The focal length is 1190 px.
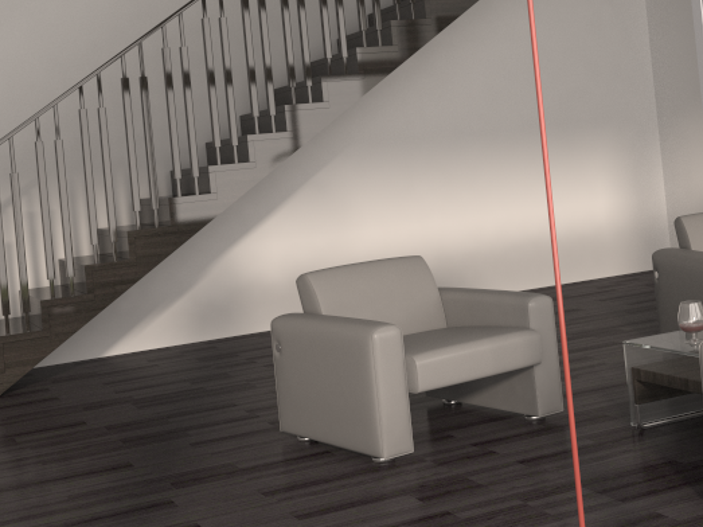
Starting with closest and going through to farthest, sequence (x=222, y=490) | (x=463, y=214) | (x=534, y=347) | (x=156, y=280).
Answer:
1. (x=222, y=490)
2. (x=534, y=347)
3. (x=156, y=280)
4. (x=463, y=214)

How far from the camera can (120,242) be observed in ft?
25.2

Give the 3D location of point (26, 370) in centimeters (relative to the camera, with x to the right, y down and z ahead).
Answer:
(-192, 62, 728)

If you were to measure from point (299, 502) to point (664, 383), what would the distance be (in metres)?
1.47

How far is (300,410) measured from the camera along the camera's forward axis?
16.9 feet

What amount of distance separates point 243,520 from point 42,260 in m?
4.50

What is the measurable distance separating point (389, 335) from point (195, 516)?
38.4 inches

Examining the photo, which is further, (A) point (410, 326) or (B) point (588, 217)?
(B) point (588, 217)

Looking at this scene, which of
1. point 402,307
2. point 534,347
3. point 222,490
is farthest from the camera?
point 402,307

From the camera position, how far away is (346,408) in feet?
15.8

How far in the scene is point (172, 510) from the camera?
4425 millimetres

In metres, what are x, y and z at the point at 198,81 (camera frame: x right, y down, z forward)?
(-1.11, -1.32, 8.60)

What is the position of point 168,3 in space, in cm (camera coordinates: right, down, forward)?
(-132, -187, 849)

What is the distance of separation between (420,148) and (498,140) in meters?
0.71

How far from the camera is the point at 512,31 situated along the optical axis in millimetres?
9570

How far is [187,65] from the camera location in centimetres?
755

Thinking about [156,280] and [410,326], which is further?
[156,280]

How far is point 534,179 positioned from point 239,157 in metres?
2.86

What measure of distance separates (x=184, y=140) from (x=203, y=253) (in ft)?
2.70

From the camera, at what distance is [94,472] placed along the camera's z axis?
5.12 m

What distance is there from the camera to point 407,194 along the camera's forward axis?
30.4 ft

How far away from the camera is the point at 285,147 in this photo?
783 centimetres

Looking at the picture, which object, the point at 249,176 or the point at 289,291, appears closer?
the point at 249,176
